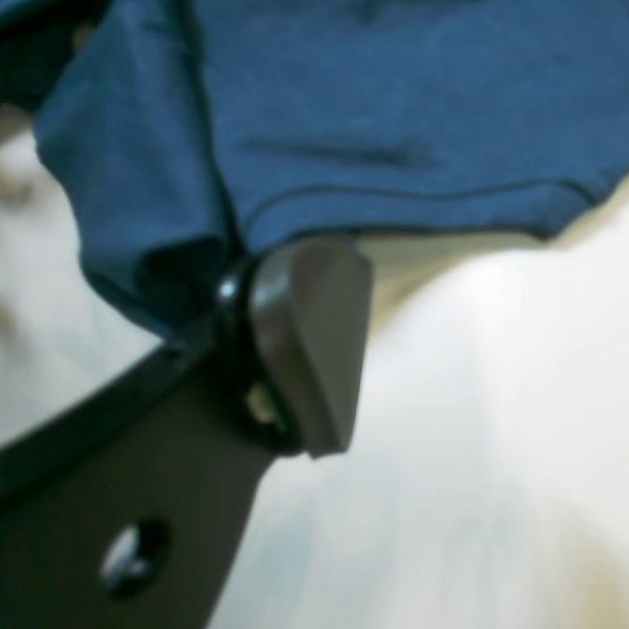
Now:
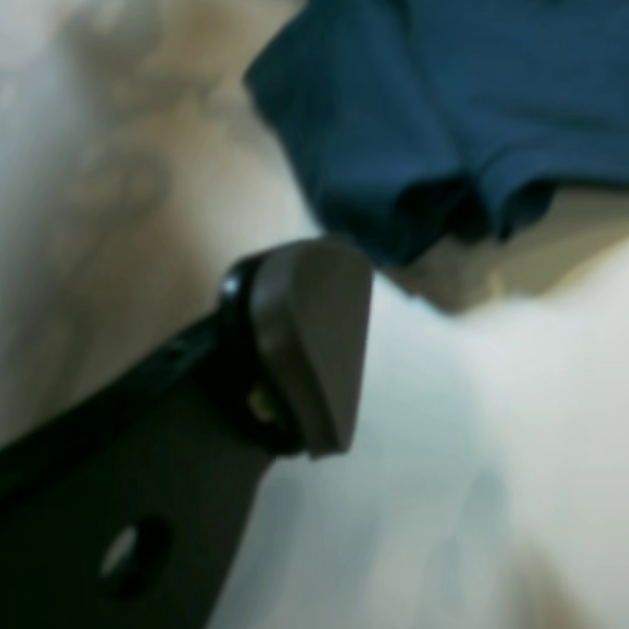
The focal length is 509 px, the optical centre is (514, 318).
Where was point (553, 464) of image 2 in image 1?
[387, 536]
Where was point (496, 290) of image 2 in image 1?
hidden
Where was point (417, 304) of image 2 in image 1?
hidden
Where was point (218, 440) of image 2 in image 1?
on the gripper
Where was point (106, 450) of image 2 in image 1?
on the gripper
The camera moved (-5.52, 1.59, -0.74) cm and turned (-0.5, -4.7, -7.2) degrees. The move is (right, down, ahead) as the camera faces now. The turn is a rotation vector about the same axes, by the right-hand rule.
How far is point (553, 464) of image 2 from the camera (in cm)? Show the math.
Same point in image 1: (387, 536)
Lens distortion: small
Corrected for the turn = (387, 536) rotated by (0.5, 4.7, 7.2) degrees = (406, 512)
Parallax in x = 406 - 553 = -147 px
Pixels from centre = 406 - 514 = -108 px
Depth = (focal length * move right - pixels from centre * move ahead) / parallax = (509 * (-5.52) - (-108) * (-0.74)) / (-147) = (-2809.68 - 79.92) / (-147) = -2889.6 / (-147) = 19.7 cm
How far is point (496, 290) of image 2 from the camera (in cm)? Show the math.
Same point in image 1: hidden, so can't triangulate
Estimated depth ~ 22.3 cm
